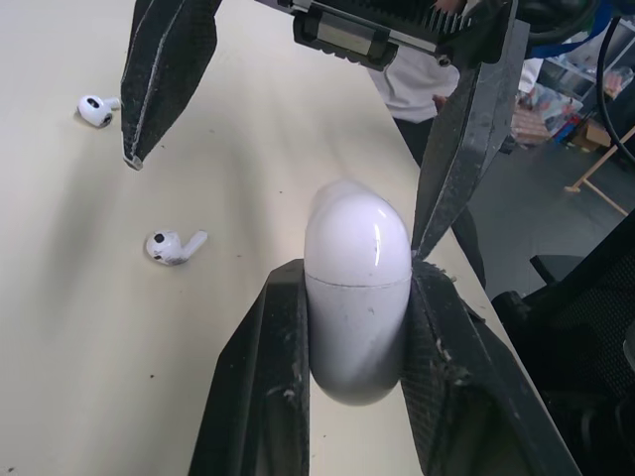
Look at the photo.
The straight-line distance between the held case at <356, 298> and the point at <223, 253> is 0.140 meters.
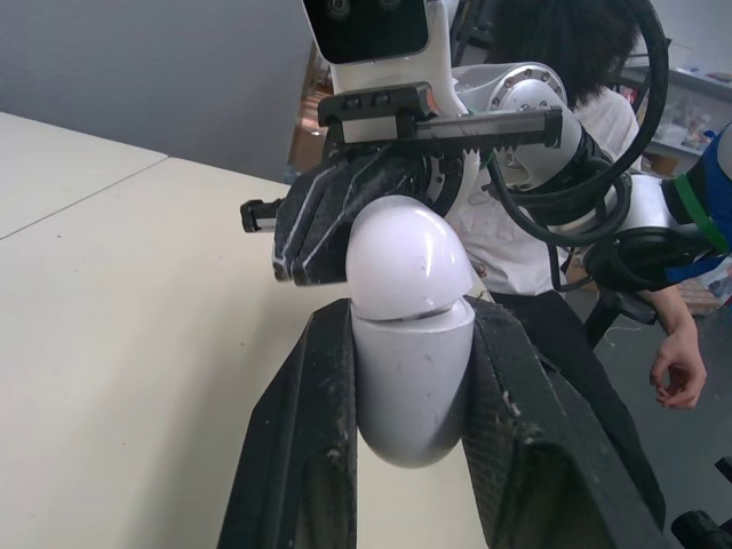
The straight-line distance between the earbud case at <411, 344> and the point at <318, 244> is 0.032 meters.
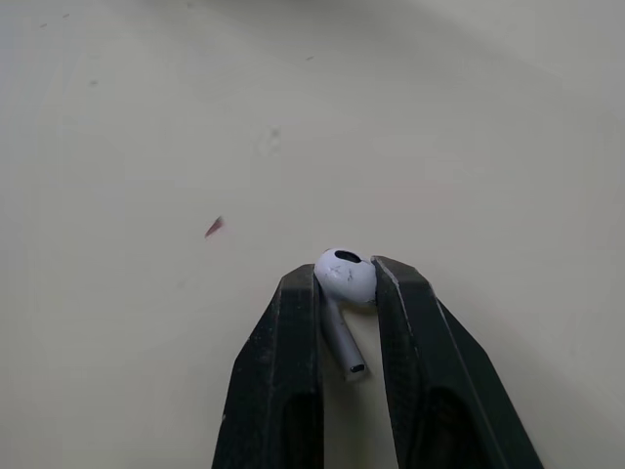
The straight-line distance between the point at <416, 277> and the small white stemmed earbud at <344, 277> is 0.018 meters.
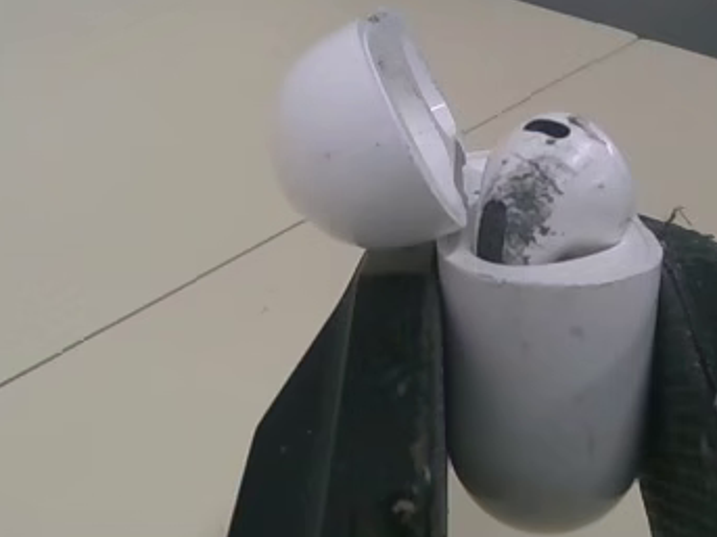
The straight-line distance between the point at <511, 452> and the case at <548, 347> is 0.011 meters.
